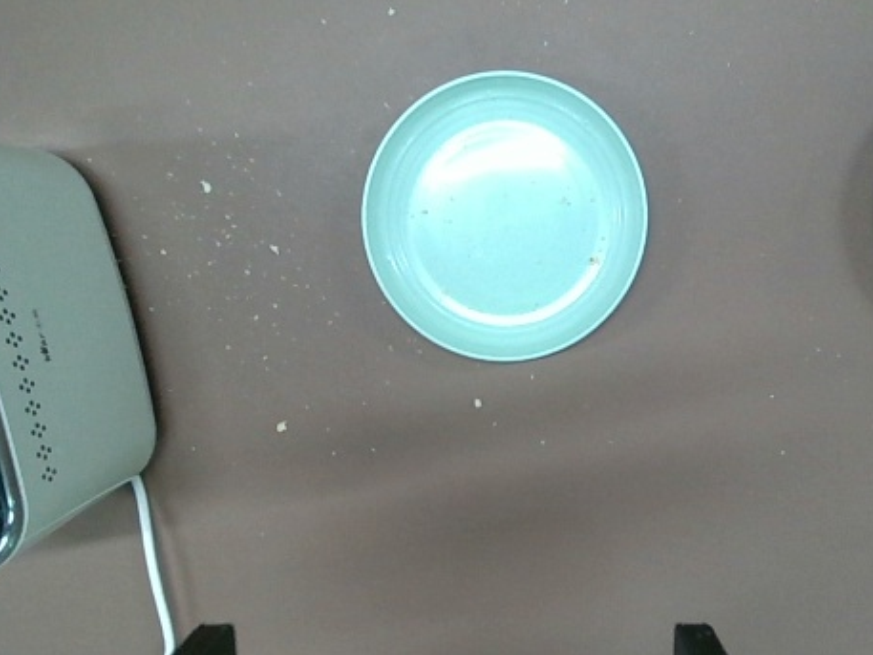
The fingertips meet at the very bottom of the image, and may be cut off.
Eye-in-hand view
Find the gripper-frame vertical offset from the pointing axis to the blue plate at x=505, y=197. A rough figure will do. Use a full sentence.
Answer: The gripper's vertical error to the blue plate at x=505, y=197, expressed in its own frame, is 15 cm up.
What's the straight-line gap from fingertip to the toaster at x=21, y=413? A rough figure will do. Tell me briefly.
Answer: Distance from the fingertips to the toaster at x=21, y=413: 35 cm.
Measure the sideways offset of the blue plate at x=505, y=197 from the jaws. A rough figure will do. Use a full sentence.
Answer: The left/right gap between the gripper fingers and the blue plate at x=505, y=197 measures 1 cm right.
